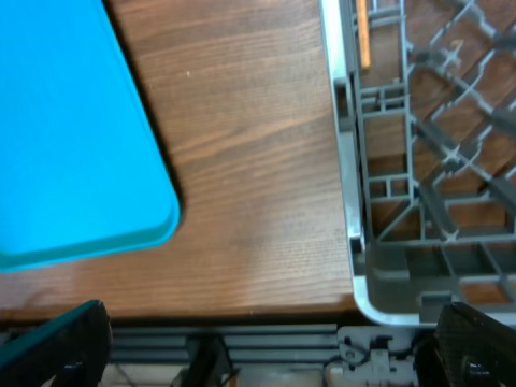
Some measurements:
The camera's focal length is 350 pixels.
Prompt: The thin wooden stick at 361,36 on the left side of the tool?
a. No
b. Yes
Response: a

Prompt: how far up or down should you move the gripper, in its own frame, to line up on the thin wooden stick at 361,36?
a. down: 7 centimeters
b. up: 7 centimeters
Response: b

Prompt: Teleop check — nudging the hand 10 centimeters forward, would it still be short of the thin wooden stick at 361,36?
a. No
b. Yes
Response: b

